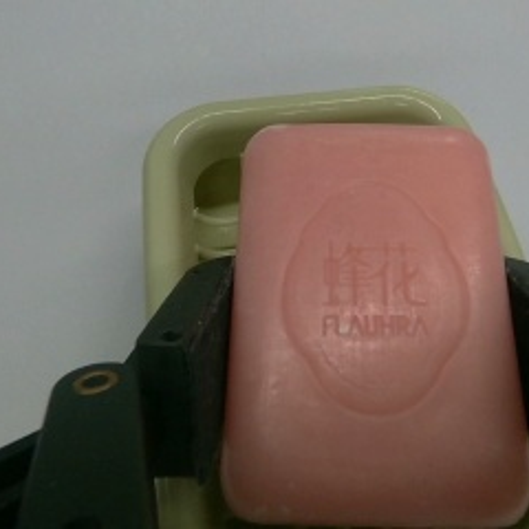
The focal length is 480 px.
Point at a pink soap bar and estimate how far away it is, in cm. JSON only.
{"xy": [375, 428], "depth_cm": 6.9}
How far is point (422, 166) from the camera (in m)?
0.084
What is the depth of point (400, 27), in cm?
18.5
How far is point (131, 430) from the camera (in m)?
0.056
